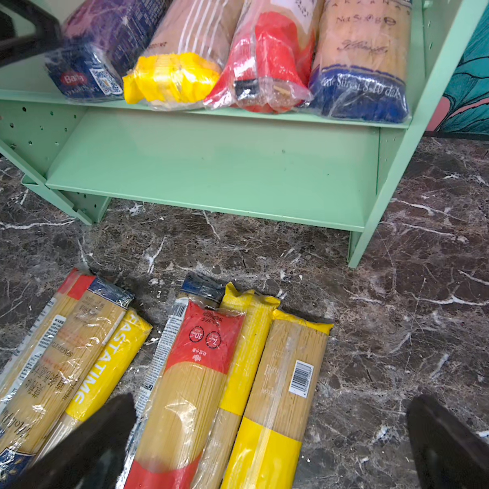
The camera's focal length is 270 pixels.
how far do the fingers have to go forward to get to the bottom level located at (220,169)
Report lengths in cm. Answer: Roughly 34.8 cm.
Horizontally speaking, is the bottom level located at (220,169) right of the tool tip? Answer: No
